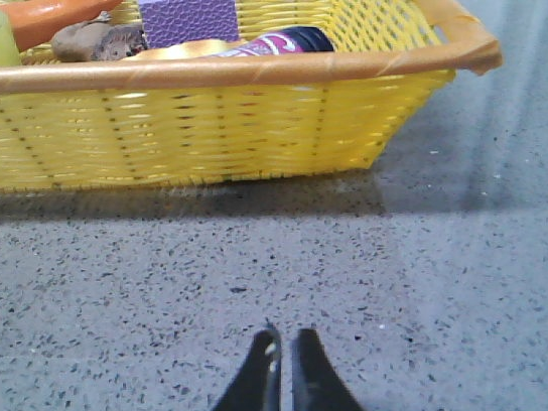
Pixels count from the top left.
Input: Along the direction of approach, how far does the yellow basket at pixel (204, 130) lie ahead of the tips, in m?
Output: 0.104 m.
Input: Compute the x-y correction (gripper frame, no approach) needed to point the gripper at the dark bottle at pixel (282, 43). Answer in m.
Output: Right: 0.003 m, up: 0.072 m.
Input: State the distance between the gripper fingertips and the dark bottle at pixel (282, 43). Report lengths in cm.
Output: 17.7 cm.
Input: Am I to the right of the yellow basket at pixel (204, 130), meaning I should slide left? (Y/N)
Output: Y.
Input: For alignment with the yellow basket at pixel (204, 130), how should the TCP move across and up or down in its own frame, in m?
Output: Left: 0.030 m, up: 0.039 m.
